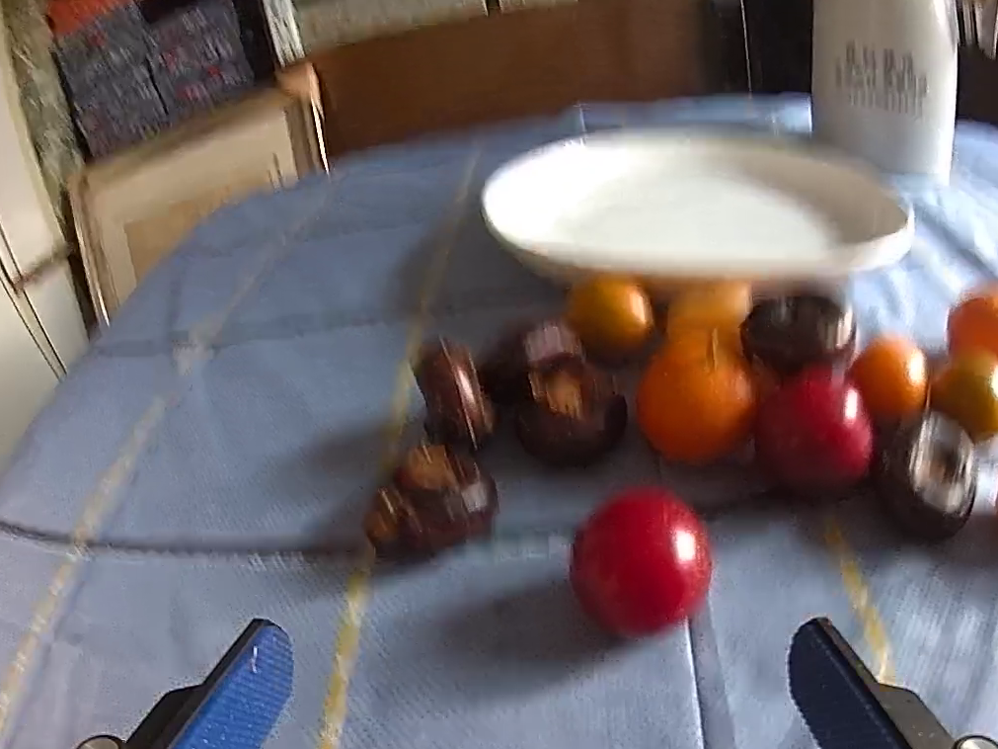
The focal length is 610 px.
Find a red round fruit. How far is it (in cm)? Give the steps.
Position in the image: (638, 557)
Endpoints: (574, 590), (706, 534)
Size in the image = √((706 − 574)² + (590 − 534)²) = 143 px
Physical size ≈ 3.8 cm
Depth = focal length × physical size ÷ size in the image = 610 × 3.8 ÷ 143 = 16.2 cm
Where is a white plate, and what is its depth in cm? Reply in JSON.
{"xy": [671, 209], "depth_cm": 37.4}
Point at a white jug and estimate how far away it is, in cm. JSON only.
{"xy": [884, 31], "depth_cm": 34.2}
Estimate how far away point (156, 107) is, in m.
1.036
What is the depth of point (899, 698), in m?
0.075
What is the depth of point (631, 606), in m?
0.150
